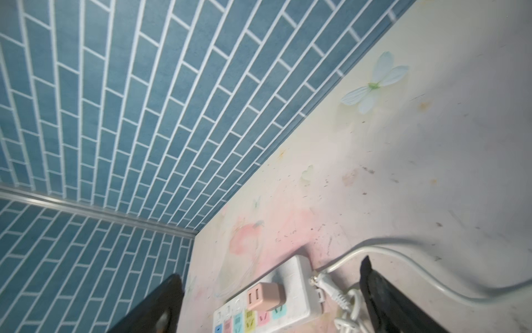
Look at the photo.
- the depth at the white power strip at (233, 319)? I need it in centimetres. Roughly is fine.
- The white power strip at (233, 319) sits about 38 cm away.
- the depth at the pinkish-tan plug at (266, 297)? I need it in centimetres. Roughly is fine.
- The pinkish-tan plug at (266, 297) sits about 28 cm away.
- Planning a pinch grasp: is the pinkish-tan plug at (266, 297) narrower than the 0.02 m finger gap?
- nope
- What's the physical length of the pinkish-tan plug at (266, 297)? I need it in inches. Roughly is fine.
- I'd put the pinkish-tan plug at (266, 297) at 2 in.
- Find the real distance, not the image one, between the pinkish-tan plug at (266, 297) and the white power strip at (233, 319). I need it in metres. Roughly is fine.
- They're about 0.17 m apart.
